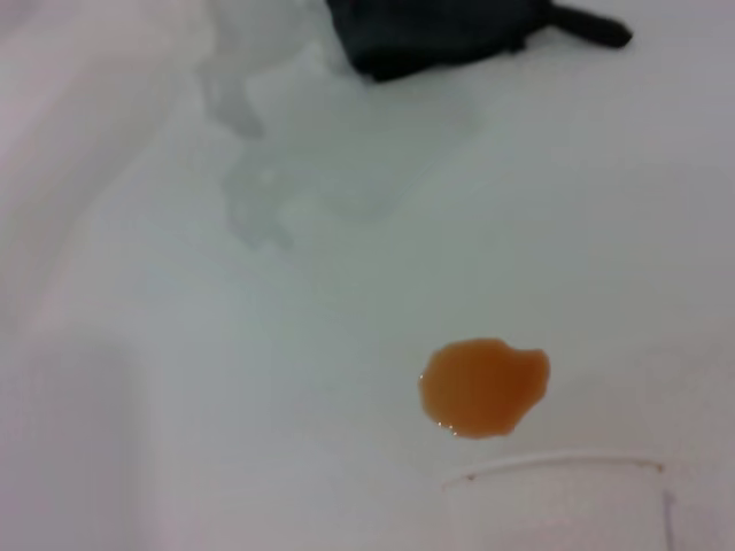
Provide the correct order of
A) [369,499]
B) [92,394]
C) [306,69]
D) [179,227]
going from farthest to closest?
[306,69]
[179,227]
[92,394]
[369,499]

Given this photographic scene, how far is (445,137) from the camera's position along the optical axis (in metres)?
0.365

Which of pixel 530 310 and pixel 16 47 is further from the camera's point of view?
pixel 16 47

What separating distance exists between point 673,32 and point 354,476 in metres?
0.297

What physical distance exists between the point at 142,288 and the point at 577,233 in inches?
8.15

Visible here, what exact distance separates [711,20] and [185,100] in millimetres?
298

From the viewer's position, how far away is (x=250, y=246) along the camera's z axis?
34.0 centimetres

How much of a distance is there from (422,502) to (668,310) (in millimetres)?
134

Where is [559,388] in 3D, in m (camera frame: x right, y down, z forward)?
(0.076, 0.046, 0.289)

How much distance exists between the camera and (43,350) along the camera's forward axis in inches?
12.65

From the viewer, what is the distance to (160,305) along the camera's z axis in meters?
0.328

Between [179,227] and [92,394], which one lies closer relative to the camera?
[92,394]

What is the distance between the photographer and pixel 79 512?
11.06 inches

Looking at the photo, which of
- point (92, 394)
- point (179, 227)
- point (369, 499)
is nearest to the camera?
point (369, 499)

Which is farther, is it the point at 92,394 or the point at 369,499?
the point at 92,394

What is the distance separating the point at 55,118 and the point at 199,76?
8.4 cm

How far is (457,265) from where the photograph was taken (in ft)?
1.060

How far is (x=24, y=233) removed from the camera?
358mm

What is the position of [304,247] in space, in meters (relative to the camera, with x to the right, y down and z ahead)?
(-0.034, -0.015, 0.337)

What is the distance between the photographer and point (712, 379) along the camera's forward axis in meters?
0.285

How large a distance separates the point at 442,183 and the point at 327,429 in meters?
0.137

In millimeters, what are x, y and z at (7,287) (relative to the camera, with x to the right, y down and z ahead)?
(-179, 5, 342)

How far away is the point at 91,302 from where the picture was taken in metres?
0.332
